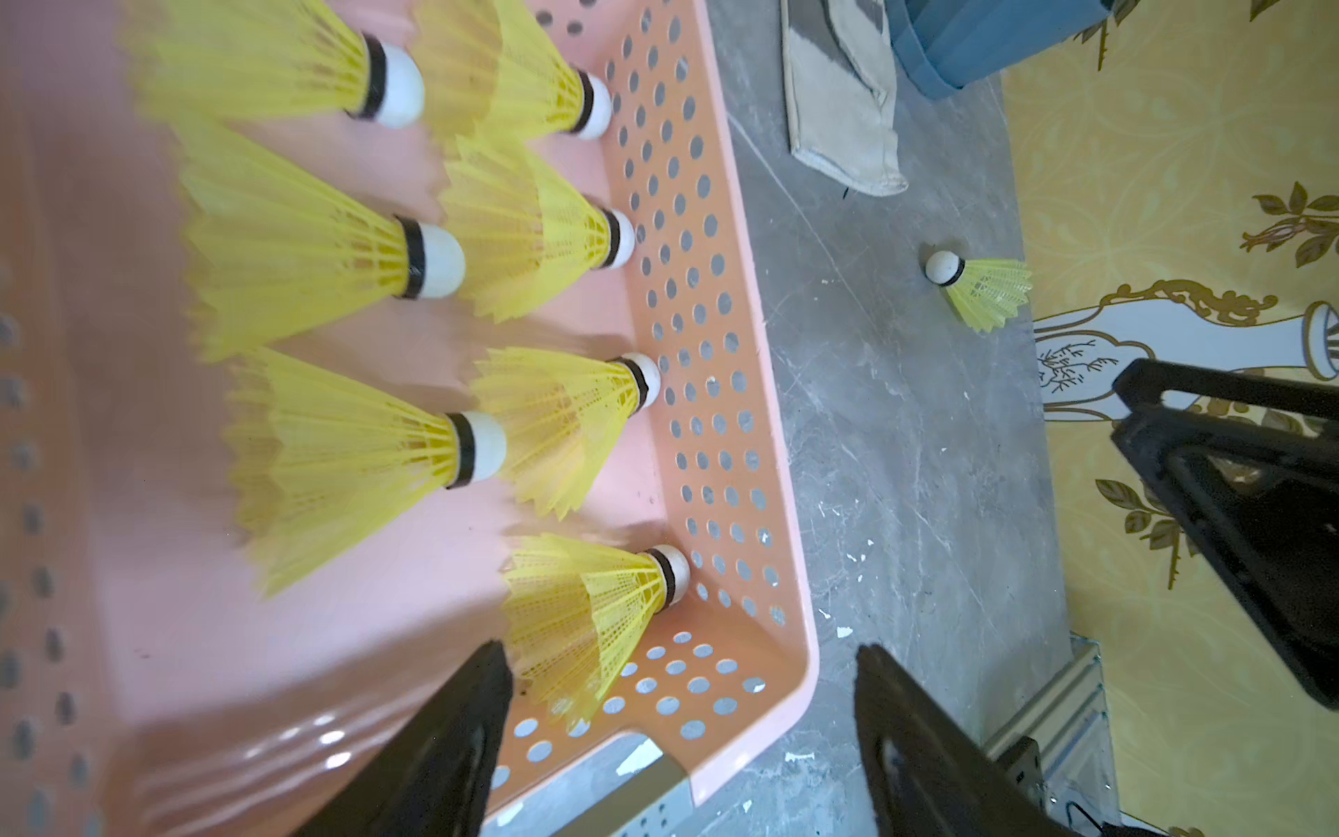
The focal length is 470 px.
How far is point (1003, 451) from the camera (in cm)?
47.1
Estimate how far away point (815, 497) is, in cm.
30.9
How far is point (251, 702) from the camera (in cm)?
15.0
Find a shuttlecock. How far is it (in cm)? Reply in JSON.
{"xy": [583, 602], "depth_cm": 18.0}
